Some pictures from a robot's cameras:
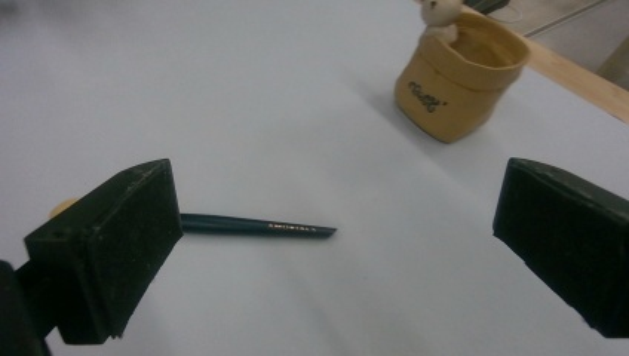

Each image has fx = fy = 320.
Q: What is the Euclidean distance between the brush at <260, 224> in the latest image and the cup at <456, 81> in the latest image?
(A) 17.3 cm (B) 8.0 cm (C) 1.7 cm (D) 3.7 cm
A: (A)
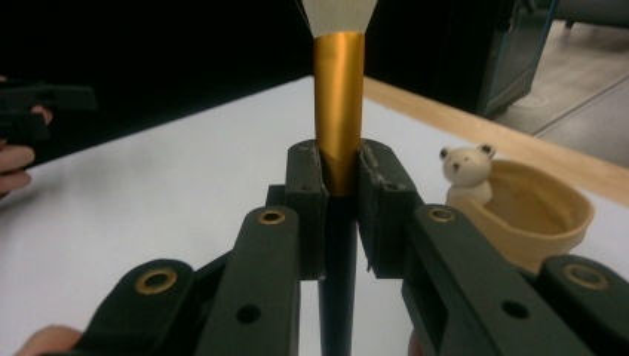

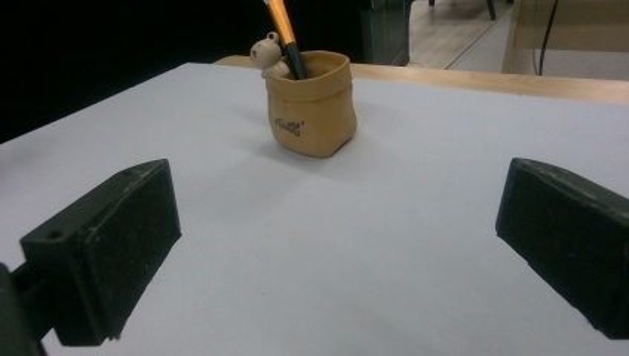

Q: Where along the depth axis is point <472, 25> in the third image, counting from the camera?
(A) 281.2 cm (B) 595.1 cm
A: (A)
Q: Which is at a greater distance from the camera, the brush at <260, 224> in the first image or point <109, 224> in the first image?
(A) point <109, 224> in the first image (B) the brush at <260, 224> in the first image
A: (B)
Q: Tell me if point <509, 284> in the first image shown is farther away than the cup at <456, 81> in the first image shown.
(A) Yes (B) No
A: (B)
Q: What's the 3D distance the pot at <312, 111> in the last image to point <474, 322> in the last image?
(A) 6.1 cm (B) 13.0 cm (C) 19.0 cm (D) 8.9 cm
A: (C)
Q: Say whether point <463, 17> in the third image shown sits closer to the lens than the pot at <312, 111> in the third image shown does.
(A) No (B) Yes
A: (A)
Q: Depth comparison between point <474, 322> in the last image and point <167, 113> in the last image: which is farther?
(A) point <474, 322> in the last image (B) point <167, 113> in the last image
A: (B)
